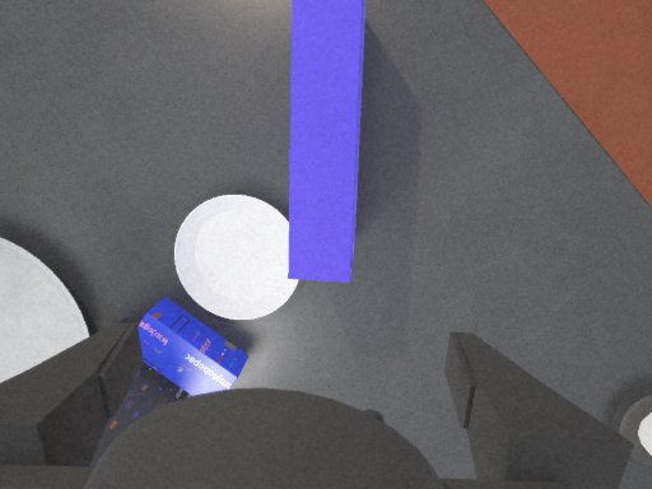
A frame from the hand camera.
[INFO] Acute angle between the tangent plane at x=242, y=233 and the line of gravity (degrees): 90 deg
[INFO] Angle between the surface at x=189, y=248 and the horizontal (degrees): 37 deg
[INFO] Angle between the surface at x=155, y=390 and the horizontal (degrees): 90 deg
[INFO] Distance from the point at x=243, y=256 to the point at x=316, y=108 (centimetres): 23.6 cm
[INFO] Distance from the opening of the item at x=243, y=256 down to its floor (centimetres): 1.4 cm
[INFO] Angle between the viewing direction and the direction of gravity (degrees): 14 deg
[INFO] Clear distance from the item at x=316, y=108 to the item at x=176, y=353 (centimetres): 15.6 cm
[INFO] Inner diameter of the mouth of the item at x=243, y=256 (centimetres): 13.6 cm
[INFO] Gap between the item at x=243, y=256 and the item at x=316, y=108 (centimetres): 1.0 cm
